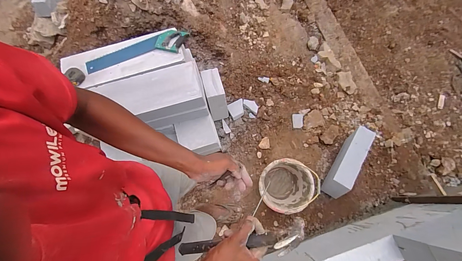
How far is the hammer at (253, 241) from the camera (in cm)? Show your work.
Opposite edges: (180, 253), (304, 225)
Actual size parallel to the image plane ≈ 26.8 cm
Size in the image = √((304 - 180)² + (253 - 225)²) = 127 px
Focal length ≈ 230 px
Depth = focal length · actual size / size in the image = 230 · 26.8 / 127 = 48.5 cm
